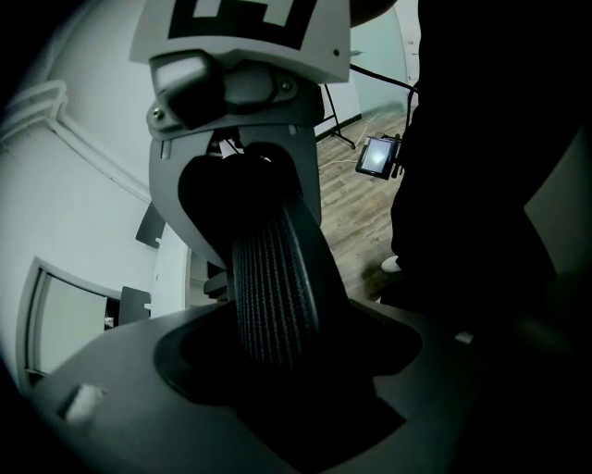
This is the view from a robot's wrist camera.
* **the point at (332, 237) distance to camera (m):** 1.21
* **the point at (196, 296) camera range (m):** 1.13
* **the point at (201, 143)-to-point at (360, 150) depth gap (m):** 1.40
